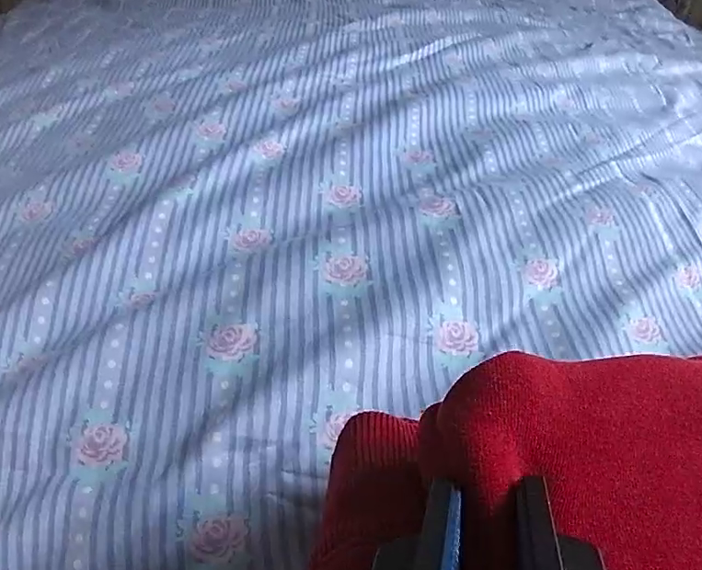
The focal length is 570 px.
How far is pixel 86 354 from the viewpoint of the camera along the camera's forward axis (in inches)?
9.07

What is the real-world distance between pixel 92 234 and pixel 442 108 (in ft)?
0.91

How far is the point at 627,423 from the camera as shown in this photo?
128mm

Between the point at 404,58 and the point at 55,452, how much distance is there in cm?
46.4

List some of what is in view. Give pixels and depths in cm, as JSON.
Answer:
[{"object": "red garment", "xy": [641, 462], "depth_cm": 11.8}, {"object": "floral bed", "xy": [218, 187], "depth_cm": 33.0}]

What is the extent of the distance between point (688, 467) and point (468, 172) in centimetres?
27.5

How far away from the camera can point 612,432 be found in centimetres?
12.5

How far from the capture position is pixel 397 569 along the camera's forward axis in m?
0.09

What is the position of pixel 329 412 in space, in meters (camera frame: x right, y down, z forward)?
(-0.009, 0.049, 0.217)

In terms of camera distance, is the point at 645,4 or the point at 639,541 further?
the point at 645,4

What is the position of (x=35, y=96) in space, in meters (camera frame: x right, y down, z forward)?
(-0.304, -0.180, 0.451)

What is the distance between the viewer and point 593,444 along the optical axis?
0.400 feet

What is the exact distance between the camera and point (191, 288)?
26.4 cm

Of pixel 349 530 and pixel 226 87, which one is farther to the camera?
pixel 226 87

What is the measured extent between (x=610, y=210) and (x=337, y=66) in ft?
0.92

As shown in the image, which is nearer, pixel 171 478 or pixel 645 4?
pixel 171 478

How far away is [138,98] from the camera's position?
0.43m

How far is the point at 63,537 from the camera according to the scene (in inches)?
6.72
